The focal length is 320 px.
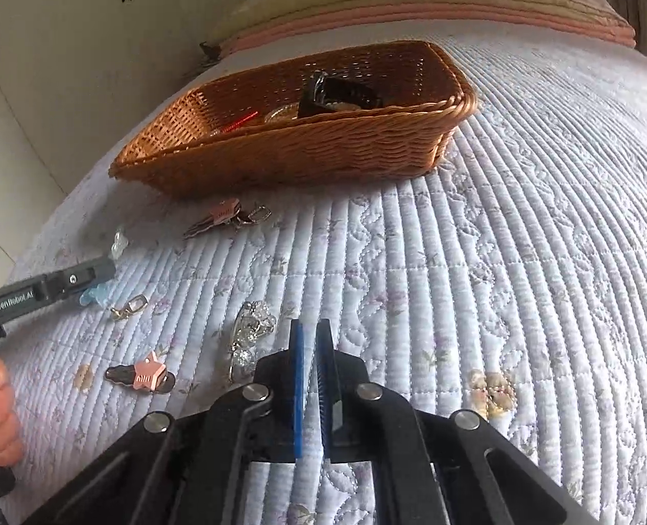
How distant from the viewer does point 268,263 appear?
0.597 feet

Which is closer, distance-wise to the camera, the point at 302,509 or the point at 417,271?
the point at 302,509

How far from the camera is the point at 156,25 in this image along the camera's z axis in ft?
3.94

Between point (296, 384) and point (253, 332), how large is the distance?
0.07 meters

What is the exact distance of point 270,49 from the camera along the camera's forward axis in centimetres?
76.3

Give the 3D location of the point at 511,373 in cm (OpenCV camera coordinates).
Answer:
(7.9, 4.7, 11.0)

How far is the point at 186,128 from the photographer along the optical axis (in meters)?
0.30

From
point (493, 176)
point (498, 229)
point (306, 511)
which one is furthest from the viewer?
point (493, 176)

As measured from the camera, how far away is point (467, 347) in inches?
4.82

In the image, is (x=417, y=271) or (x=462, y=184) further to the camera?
(x=462, y=184)

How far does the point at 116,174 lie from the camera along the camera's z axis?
0.677ft

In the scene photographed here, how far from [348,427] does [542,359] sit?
9.5 cm

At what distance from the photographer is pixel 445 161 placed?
0.692ft

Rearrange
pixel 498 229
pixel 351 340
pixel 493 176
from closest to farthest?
pixel 351 340, pixel 498 229, pixel 493 176

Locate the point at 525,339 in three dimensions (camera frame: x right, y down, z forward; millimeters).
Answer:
(90, 34, 117)

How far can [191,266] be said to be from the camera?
7.75 inches

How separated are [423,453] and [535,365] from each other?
0.09 metres

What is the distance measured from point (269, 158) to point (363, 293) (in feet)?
0.34

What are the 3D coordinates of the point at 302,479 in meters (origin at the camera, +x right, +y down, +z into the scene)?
(-0.007, 0.085, 0.102)

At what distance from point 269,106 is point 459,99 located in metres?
0.23

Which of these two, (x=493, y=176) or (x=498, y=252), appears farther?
(x=493, y=176)

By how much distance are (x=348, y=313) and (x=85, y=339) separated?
18.6cm

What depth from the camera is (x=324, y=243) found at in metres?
0.18
